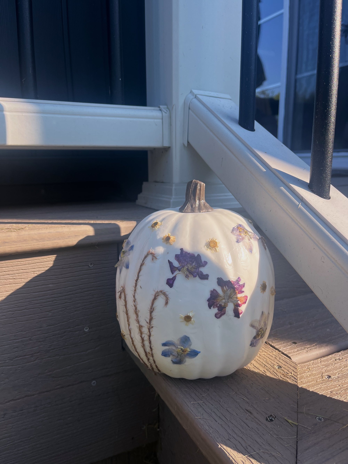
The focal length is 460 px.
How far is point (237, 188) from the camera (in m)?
0.560
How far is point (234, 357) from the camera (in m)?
0.440
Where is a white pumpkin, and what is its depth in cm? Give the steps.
Position in the image: (195, 290)
Edge pixels: (194, 180), (195, 378)
Size in the image = √((195 - 194)² + (378 - 180)²) = 198 px
Physical size ≈ 19.0 cm
Distance = focal length × physical size / size in the image = 460 × 19.0 / 198 = 44.1 cm
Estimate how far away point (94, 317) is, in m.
0.572
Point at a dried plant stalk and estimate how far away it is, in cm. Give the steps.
Position in the image: (135, 305)
Edge pixels: (148, 366), (149, 250)
Size in the image = √((149 - 148)² + (366 - 250)²) = 116 px
Physical size ≈ 11.4 cm
Distance = focal length × physical size / size in the image = 460 × 11.4 / 116 = 45.2 cm
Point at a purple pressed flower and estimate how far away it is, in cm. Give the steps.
Position in the image: (227, 297)
Edge pixels: (215, 315), (240, 283)
Size in the image = √((240 - 215)² + (315 - 283)²) = 41 px
Physical size ≈ 3.8 cm
Distance = focal length × physical size / size in the image = 460 × 3.8 / 41 = 42.6 cm
